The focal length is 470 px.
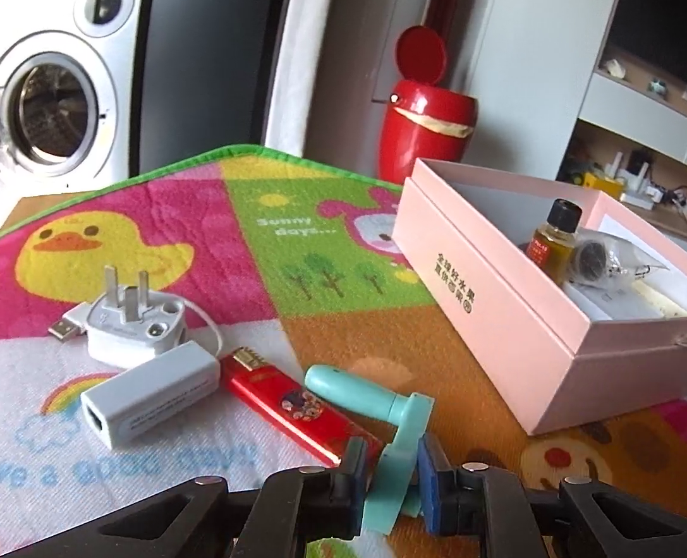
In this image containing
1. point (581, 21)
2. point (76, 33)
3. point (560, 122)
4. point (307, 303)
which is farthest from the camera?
point (560, 122)

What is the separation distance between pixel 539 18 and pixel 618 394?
1.61 metres

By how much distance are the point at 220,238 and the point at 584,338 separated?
24.2 cm

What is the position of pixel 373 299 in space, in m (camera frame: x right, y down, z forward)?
(0.018, 0.012, 0.285)

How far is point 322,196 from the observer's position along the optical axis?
0.41 metres

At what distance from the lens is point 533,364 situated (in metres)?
0.20

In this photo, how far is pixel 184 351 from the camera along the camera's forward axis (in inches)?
7.61

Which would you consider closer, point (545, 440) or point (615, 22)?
point (545, 440)

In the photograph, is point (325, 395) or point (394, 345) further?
point (394, 345)

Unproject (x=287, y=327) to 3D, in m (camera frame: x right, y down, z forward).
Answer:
(-0.030, 0.025, 0.250)

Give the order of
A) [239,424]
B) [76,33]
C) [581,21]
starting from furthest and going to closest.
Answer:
[581,21]
[76,33]
[239,424]

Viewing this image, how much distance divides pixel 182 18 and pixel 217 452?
1.17m

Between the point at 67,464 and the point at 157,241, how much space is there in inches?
7.28

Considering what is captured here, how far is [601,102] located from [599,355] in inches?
68.22

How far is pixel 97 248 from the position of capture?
11.15 inches

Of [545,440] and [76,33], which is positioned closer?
[545,440]

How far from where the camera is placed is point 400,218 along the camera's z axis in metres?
0.35

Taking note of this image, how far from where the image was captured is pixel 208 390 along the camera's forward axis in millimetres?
195

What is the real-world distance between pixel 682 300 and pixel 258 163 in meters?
0.39

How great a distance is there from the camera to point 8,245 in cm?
26.9

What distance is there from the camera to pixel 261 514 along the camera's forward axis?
0.254 feet

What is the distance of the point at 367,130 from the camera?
1.42 m

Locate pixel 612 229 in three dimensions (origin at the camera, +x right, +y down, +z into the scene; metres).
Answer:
(0.238, -0.050, 0.373)
